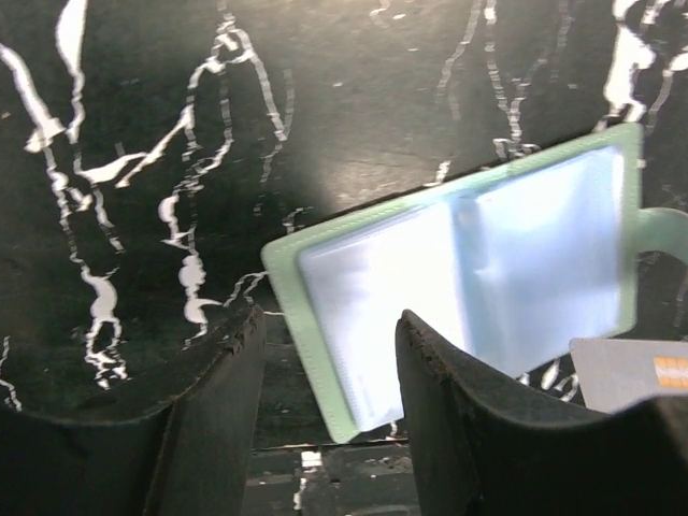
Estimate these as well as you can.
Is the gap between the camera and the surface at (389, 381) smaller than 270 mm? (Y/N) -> Y
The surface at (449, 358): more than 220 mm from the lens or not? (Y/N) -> N
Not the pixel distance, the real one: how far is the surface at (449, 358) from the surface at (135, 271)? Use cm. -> roughly 12.2 cm
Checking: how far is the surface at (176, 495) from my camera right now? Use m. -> roughly 0.068 m
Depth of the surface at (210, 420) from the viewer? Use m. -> roughly 0.085 m
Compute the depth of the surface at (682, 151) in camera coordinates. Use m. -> roughly 0.202 m
